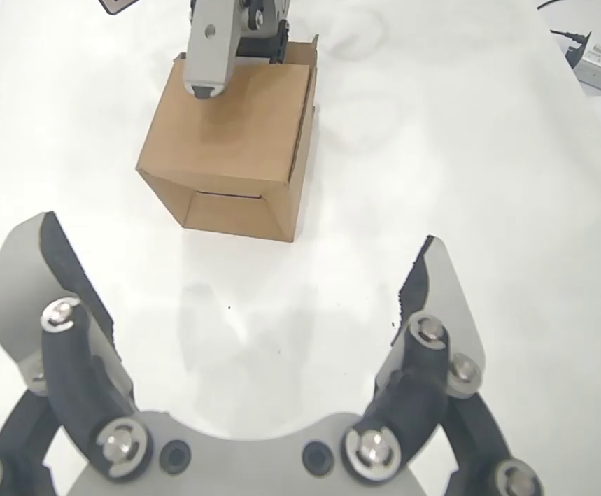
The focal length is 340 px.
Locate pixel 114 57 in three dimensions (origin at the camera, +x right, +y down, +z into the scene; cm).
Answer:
(-18.3, -18.9, 29.3)

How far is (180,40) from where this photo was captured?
0.980 ft

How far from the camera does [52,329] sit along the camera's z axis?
0.066m

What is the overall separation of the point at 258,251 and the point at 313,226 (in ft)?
0.136

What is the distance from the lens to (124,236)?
0.227 meters

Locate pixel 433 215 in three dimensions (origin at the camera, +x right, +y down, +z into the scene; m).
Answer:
(0.089, -0.023, 0.239)

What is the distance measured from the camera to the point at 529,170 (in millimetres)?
252

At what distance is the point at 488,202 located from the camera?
242 mm

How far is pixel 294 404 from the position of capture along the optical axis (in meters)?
0.192

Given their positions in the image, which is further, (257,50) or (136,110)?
(136,110)

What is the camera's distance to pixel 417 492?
57mm

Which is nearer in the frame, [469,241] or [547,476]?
[547,476]

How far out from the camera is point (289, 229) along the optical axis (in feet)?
0.698

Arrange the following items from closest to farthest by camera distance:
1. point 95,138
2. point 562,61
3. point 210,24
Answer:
point 210,24 < point 95,138 < point 562,61

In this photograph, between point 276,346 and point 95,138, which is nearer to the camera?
point 276,346

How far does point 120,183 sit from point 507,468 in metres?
0.267

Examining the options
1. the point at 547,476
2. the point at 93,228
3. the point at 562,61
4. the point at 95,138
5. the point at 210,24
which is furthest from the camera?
the point at 562,61

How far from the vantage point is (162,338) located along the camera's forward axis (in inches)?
7.96

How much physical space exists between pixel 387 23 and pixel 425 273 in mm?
295

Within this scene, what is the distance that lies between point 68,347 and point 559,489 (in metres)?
0.238

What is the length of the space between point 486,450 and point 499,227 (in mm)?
193

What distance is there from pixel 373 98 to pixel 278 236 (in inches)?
5.79

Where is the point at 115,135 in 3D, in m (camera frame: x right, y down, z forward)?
(-0.158, -0.096, 0.261)
